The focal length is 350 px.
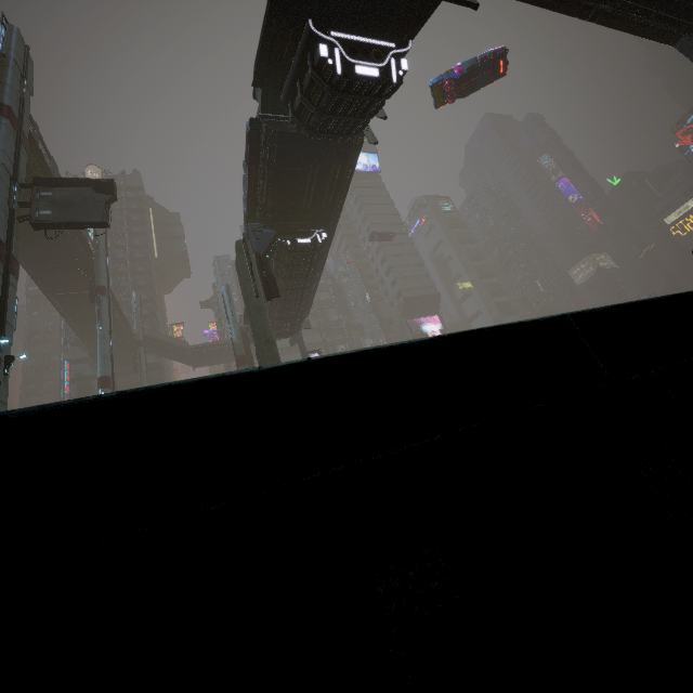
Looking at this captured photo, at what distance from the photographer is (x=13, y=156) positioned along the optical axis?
1778 centimetres

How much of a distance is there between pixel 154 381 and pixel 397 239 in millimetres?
55081

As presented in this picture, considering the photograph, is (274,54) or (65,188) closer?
(274,54)

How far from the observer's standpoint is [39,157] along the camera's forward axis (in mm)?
25031

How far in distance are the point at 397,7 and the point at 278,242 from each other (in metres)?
11.4

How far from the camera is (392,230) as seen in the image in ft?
254

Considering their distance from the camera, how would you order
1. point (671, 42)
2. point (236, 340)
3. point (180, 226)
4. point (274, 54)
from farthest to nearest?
point (180, 226), point (236, 340), point (671, 42), point (274, 54)

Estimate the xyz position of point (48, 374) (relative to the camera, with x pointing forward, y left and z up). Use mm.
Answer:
(75750, 65216, -6036)

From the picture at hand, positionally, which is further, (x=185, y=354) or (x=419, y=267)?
(x=419, y=267)

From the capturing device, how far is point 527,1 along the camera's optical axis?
39.9ft

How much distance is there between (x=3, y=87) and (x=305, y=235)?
17753 mm

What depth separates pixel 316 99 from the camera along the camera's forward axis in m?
12.5

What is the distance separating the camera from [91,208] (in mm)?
18203

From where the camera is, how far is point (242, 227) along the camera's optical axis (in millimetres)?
68000

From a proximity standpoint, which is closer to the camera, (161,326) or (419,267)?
(161,326)

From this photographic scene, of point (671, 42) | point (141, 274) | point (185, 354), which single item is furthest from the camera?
point (141, 274)

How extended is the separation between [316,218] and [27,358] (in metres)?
85.4

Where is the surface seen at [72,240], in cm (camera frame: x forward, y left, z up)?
(3102, 2457, 945)

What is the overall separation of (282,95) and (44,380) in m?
86.2

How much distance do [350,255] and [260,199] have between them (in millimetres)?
59032

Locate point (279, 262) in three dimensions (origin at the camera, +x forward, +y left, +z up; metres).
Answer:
(22.20, 4.27, 5.38)

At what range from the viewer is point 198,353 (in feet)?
163

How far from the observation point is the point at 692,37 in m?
15.1
